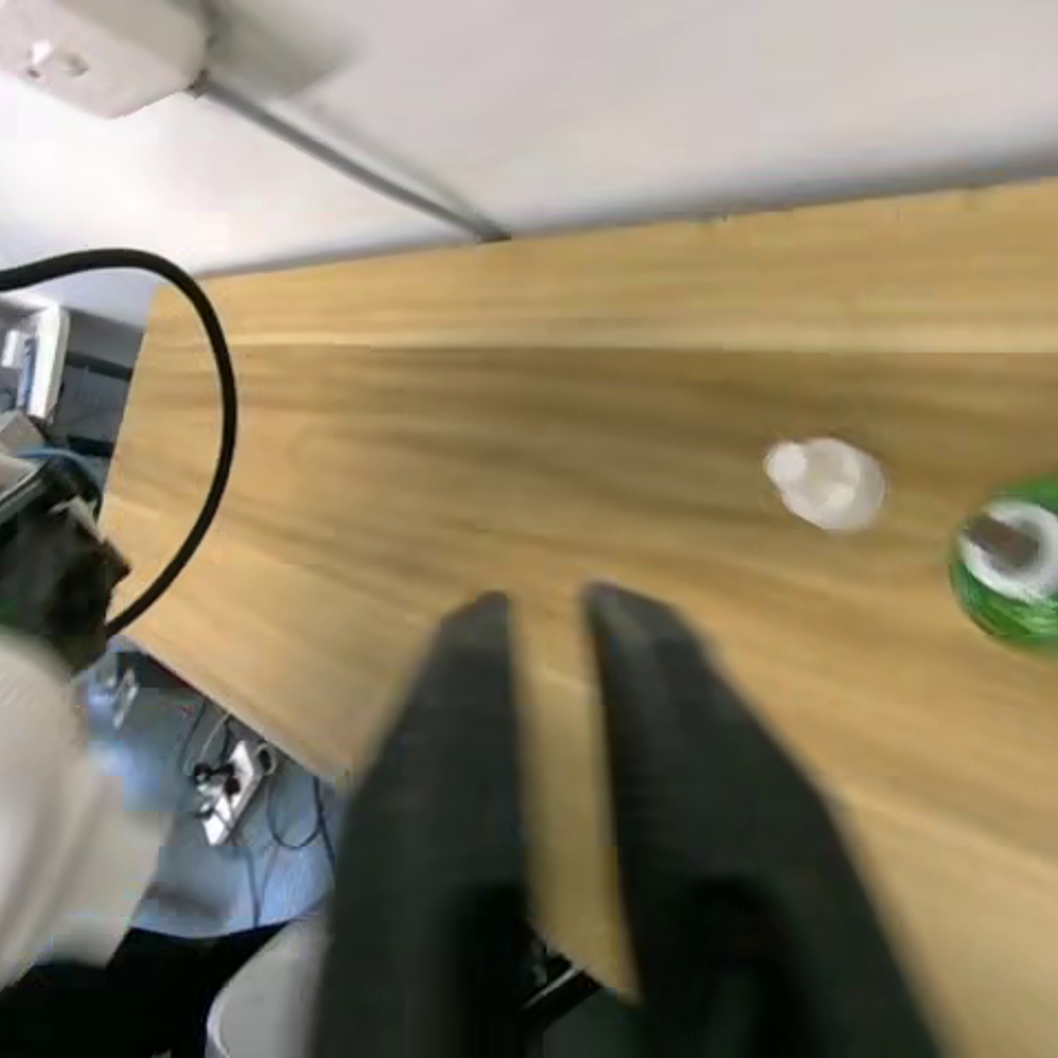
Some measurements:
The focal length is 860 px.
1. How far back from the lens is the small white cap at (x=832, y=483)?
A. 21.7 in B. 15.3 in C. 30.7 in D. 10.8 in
D
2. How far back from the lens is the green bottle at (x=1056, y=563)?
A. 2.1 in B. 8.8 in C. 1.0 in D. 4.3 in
B
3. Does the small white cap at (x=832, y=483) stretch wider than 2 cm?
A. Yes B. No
A
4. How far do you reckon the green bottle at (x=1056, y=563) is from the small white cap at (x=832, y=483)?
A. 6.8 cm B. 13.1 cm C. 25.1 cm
A
